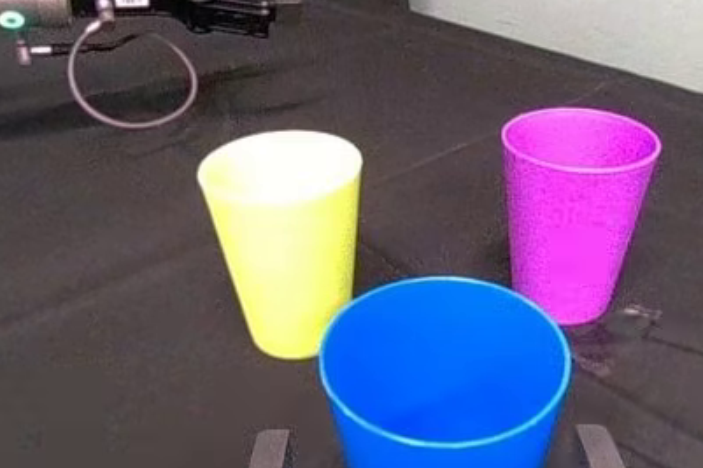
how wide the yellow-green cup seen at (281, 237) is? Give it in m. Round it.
approx. 0.05 m

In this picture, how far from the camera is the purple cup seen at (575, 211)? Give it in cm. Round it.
approx. 27 cm

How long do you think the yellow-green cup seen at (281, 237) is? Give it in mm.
approx. 97 mm

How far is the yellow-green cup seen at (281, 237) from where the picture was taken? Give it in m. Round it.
approx. 0.25 m

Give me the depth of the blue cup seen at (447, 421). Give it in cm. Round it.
approx. 23 cm

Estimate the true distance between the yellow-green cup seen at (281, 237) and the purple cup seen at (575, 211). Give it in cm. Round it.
approx. 11 cm

